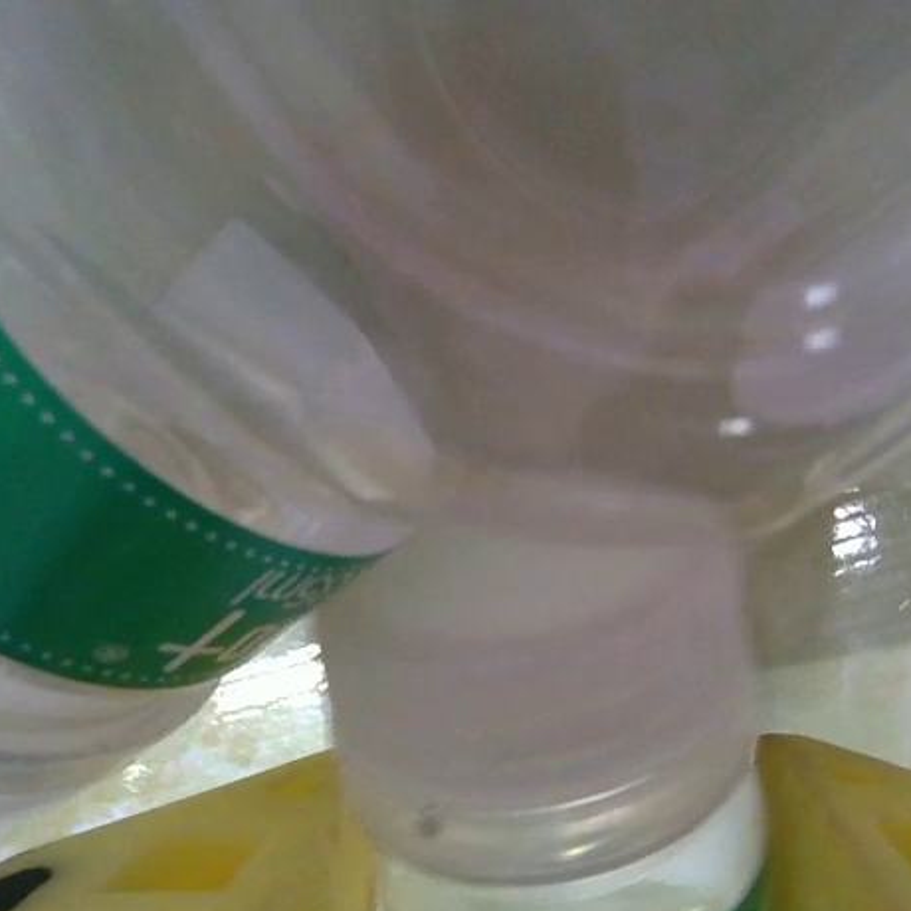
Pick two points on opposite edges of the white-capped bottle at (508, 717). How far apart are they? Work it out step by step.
Actual size ≈ 4.9 cm
Opposite edges: (333, 725), (756, 708)
Apparent size = √((756 - 333)² + (725 - 708)²) = 423 px
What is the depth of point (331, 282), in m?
0.083
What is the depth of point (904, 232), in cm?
8.2
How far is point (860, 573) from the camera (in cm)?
9.8
